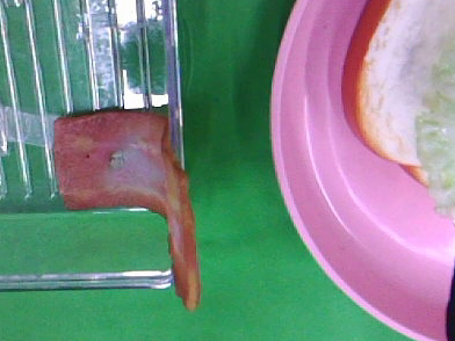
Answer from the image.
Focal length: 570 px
hand lateral shift for the bacon strip near (124, 161) ... Left by 3.8 centimeters
range to the bacon strip near (124, 161) ... 24.0 centimeters
